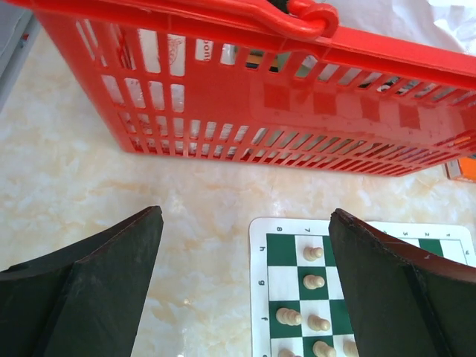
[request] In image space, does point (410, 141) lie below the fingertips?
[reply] No
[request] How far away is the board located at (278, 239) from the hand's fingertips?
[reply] Approximately 20.7cm
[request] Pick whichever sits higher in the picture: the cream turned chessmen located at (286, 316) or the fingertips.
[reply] The fingertips
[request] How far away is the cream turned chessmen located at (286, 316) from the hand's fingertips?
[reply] Approximately 19.5cm
